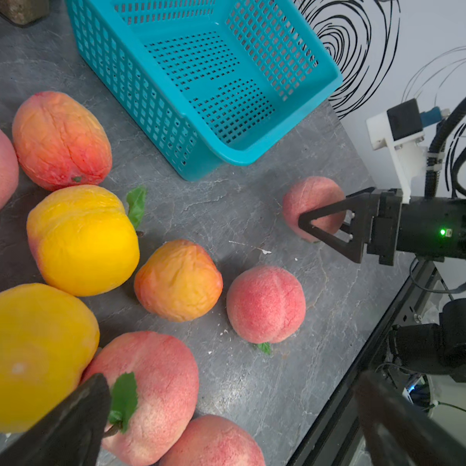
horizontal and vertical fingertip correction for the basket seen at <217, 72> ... 2.3 cm to the left, then 11.9 cm up
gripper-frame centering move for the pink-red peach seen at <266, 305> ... 3.2 cm to the right, then 7.5 cm down
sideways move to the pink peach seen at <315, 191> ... 9.9 cm to the right
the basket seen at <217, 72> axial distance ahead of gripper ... 42.9 cm
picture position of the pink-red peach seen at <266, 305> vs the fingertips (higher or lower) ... higher
